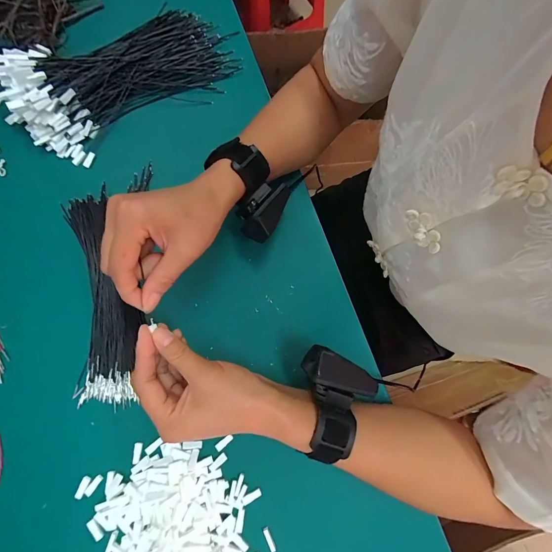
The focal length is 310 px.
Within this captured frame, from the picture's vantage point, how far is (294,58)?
1.055m

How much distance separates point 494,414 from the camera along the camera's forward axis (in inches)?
10.49

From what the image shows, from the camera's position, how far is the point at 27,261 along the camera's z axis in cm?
36.4

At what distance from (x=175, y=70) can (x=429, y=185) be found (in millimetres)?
361

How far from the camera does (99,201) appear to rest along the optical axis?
0.362 meters

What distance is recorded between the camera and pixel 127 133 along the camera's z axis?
40.1cm

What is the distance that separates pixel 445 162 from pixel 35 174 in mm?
444

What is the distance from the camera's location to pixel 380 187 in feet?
1.027

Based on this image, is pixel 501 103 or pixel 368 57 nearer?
pixel 501 103

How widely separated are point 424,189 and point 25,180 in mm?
446

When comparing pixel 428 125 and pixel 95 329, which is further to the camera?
pixel 95 329

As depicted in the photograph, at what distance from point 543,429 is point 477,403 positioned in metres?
0.592

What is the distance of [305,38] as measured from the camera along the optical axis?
3.290 feet

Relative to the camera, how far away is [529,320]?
0.223 meters

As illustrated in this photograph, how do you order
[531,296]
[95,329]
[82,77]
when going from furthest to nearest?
1. [82,77]
2. [95,329]
3. [531,296]

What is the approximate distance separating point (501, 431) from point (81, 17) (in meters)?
0.691

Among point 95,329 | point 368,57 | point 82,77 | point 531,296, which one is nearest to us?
point 531,296

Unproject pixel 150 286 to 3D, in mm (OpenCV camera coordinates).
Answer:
(-100, 9, 244)

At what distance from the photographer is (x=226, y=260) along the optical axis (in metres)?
0.358

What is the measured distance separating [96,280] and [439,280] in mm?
346

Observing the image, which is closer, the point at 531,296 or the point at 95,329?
the point at 531,296

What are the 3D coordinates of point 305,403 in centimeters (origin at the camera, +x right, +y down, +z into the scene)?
(2.5, 10.8, 26.4)

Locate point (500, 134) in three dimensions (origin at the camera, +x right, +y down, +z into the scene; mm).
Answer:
(140, -88, 197)
